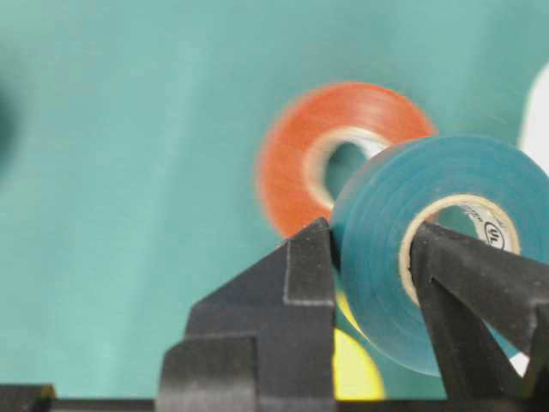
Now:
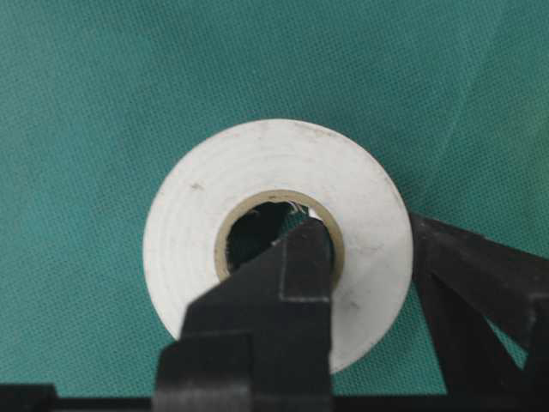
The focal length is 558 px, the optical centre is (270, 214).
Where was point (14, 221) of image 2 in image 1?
out of view
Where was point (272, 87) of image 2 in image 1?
out of view
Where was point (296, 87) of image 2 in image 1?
out of view
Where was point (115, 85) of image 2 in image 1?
out of view
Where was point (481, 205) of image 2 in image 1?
out of view
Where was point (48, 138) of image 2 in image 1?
out of view
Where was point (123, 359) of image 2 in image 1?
out of view
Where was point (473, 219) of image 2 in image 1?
out of view
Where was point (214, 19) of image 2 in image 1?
out of view
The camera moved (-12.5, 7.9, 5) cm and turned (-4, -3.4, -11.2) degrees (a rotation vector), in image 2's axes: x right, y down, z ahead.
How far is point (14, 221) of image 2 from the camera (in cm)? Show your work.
Same point in image 1: out of view, so can't triangulate
Depth by eye: about 17.4 cm
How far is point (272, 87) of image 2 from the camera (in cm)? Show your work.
Same point in image 1: out of view, so can't triangulate
Depth by eye: about 18.0 cm
